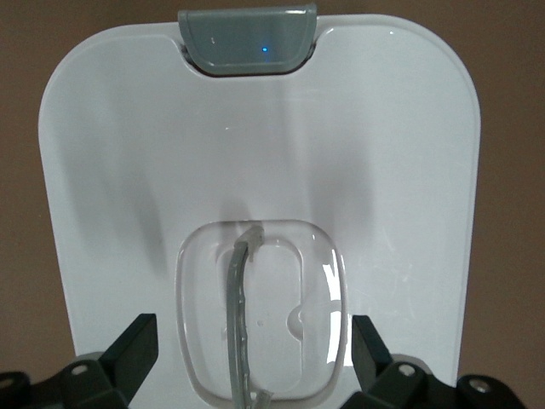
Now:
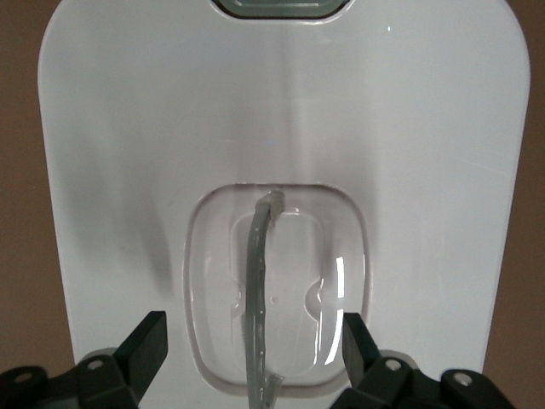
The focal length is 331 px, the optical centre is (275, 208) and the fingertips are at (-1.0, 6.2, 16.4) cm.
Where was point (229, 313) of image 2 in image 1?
[219, 336]
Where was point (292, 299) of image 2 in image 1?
[275, 322]
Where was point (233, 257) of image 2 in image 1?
[220, 286]
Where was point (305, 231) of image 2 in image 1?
[285, 261]
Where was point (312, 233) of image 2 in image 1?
[292, 262]
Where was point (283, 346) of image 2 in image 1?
[270, 364]
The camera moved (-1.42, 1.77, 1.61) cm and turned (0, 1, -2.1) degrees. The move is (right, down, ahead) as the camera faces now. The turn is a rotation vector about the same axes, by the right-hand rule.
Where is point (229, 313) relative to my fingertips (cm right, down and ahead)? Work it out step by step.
Match in image 1: (219, 336)
Lens distortion: small
Without the rotation = (219, 336) rotated by (0, -1, 2.1) degrees = (208, 334)
Disparity in x = 208 - 229 = -21 px
Pixels from centre = 208 - 275 = -67 px
Depth = (focal length * move right - pixels from centre * move ahead) / disparity = (331 * (-1.42) - (-67) * 1.61) / (-21) = (-470.02 - (-107.87)) / (-21) = -362.15 / (-21) = 17.2 cm
Right of the camera = (x - centre x) * depth / focal length = (229 - 275) * 17.2 / 331 = -2.4 cm
Down from the camera = (y - centre y) * depth / focal length = (313 - 208) * 17.2 / 331 = 5.5 cm
From the fingertips = (right, down, depth) - fingertips = (-2.4, 5.5, 17.2) - (-1.0, 6.2, 16.4) = (-1.4, -0.7, 0.8) cm
Would the fingertips close on that exact spot? maybe
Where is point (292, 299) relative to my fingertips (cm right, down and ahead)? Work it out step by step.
Match in image 1: (275, 322)
Lens distortion: small
Without the rotation = (275, 322) rotated by (0, -1, 2.1) degrees = (265, 322)
Disparity in x = 265 - 292 = -27 px
Pixels from centre = 265 - 275 = -10 px
Depth = (focal length * move right - pixels from centre * move ahead) / disparity = (331 * (-1.42) - (-10) * 1.61) / (-27) = (-470.02 - (-16.1)) / (-27) = -453.92 / (-27) = 16.8 cm
Right of the camera = (x - centre x) * depth / focal length = (292 - 275) * 16.8 / 331 = 0.9 cm
Down from the camera = (y - centre y) * depth / focal length = (299 - 208) * 16.8 / 331 = 4.6 cm
From the fingertips = (right, down, depth) - fingertips = (0.9, 4.6, 16.8) - (-1.0, 6.2, 16.4) = (1.9, -1.6, 0.4) cm
Would the fingertips close on that exact spot? maybe
